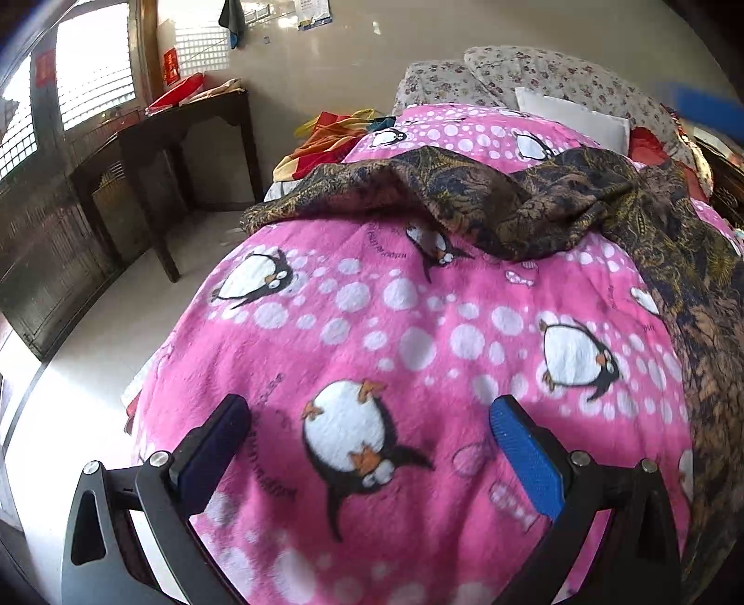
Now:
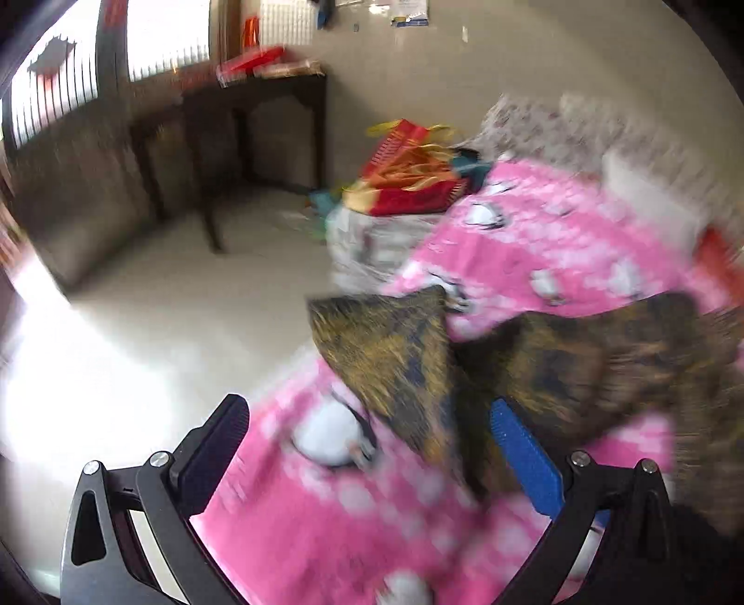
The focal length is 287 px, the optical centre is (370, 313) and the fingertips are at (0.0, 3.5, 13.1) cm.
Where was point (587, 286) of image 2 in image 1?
[495, 157]
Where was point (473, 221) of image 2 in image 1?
[378, 143]
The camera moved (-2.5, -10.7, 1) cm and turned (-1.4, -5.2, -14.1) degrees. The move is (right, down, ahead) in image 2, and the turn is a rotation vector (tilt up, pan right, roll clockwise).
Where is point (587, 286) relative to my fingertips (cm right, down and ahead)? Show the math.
Same point in image 1: (495, 157)
Lens distortion: too large to triangulate
Estimated depth ~ 23.1 cm
Right of the camera ~ 22.2 cm
Down from the camera ~ -2.7 cm
From the fingertips = (right, down, depth) - fingertips = (22.2, -2.7, 23.1) - (0.0, 3.5, 13.1) = (22.2, -6.2, 10.0) cm
Is that point where the fingertips would close? no
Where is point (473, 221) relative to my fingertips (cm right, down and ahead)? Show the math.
Same point in image 1: (378, 143)
Lens distortion: too large to triangulate
Estimated depth ~ 29.9 cm
Right of the camera ~ 11.7 cm
Down from the camera ~ -10.4 cm
From the fingertips = (right, down, depth) - fingertips = (11.7, -10.4, 29.9) - (0.0, 3.5, 13.1) = (11.7, -13.9, 16.8) cm
Is that point where the fingertips would close? no
